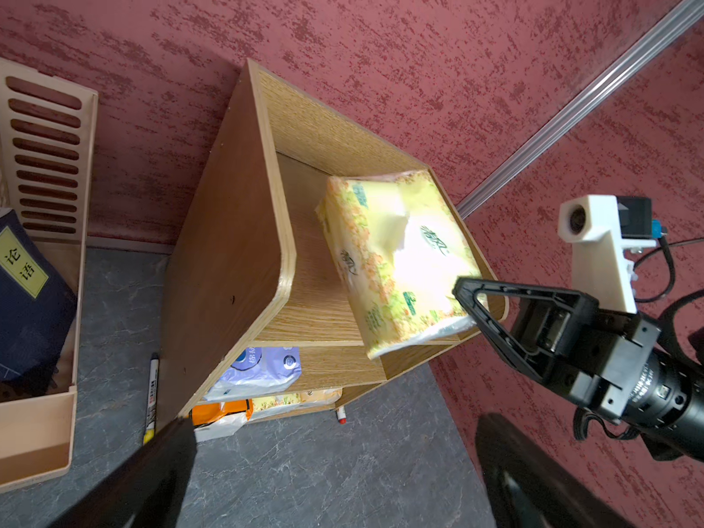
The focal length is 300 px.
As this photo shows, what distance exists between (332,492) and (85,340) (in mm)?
457

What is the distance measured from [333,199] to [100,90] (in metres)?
0.34

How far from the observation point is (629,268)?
0.756 feet

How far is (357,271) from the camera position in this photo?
23.7 centimetres

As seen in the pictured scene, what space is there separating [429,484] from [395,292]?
24.29 inches

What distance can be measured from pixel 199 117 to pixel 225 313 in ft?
1.03

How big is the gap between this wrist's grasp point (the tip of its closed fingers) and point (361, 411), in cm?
60.1

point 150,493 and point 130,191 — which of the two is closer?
point 150,493

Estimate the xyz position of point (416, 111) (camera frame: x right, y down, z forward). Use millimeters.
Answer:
(117, -263, 554)

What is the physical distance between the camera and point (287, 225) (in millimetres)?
199

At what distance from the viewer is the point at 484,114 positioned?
24.59 inches

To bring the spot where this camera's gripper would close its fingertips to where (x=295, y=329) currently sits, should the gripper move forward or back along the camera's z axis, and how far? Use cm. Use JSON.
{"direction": "forward", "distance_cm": 15.8}

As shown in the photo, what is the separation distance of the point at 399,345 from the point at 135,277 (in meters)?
0.50

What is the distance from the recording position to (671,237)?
0.59 metres

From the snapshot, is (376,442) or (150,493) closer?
(150,493)

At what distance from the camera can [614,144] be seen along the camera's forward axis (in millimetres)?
667

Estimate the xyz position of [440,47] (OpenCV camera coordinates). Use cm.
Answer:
(13.6, -31.5, 46.7)

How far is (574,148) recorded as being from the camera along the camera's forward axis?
0.72 meters

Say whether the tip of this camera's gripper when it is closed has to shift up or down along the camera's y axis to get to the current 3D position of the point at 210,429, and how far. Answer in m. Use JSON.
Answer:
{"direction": "down", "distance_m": 0.159}

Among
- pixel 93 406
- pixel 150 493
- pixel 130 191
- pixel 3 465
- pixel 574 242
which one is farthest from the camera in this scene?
pixel 130 191

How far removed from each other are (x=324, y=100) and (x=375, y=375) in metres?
0.42

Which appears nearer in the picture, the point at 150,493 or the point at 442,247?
the point at 150,493

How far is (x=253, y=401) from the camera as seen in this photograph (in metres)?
0.43

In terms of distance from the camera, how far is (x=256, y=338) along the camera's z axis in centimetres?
22.6

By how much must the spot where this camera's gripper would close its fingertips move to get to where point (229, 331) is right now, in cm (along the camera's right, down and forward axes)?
(-9.3, 0.1, 13.7)

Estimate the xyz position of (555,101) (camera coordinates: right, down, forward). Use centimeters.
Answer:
(44.8, -33.7, 67.8)

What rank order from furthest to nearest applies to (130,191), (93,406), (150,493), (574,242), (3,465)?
1. (130,191)
2. (93,406)
3. (3,465)
4. (574,242)
5. (150,493)
